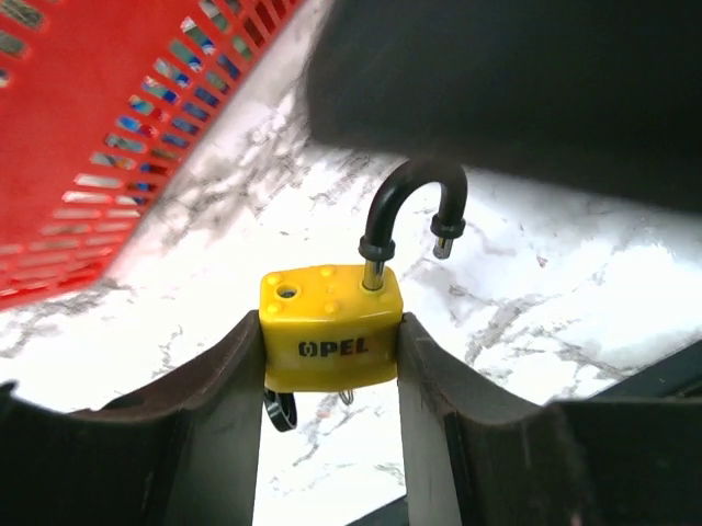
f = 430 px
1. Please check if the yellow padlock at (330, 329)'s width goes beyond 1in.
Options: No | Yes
Yes
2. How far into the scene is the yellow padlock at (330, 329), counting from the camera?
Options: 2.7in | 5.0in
5.0in
